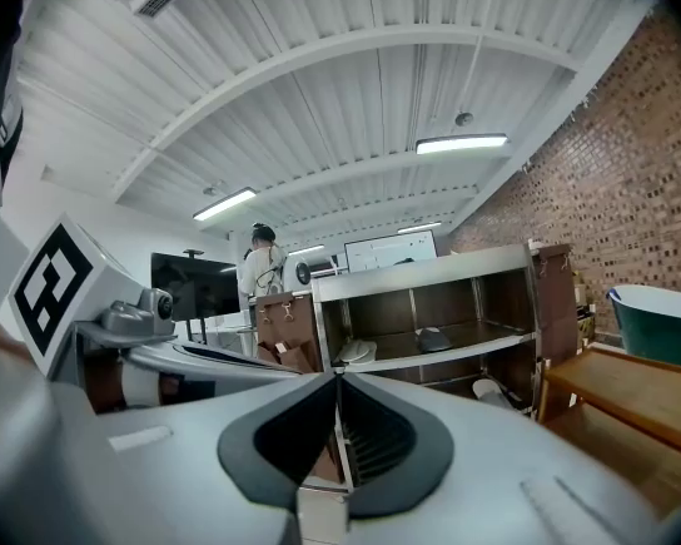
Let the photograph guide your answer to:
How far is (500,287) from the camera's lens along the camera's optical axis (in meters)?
0.664

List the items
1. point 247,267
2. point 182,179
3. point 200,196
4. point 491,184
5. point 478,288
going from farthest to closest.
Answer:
point 491,184 → point 200,196 → point 182,179 → point 247,267 → point 478,288

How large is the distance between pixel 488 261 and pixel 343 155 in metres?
2.510

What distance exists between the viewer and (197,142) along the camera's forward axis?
5.174 ft

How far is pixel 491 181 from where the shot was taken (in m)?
2.808

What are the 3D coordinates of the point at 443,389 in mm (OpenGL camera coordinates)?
(513, -575, -772)

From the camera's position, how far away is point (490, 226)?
320.7cm

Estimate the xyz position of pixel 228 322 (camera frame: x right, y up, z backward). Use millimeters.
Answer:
(-1806, -796, -2723)

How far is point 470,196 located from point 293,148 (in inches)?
146.54

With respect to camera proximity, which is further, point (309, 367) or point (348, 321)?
point (348, 321)

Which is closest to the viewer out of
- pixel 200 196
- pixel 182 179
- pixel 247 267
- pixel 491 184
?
pixel 247 267

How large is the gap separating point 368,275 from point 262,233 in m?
1.264

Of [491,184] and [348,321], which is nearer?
[348,321]

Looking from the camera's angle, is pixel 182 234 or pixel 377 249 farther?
pixel 182 234

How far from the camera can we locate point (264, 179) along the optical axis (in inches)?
103.18

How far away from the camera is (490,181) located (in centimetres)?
284.8

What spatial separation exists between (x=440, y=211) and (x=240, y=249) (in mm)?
5223

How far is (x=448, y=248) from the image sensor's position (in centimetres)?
549.1

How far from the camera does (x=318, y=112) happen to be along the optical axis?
164.0 centimetres

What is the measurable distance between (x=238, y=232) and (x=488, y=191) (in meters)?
5.492

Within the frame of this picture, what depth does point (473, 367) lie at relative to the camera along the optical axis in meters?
0.828

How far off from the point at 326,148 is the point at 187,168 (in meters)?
1.819

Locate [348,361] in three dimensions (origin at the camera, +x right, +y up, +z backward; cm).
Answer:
(2.8, -30.5, -60.7)
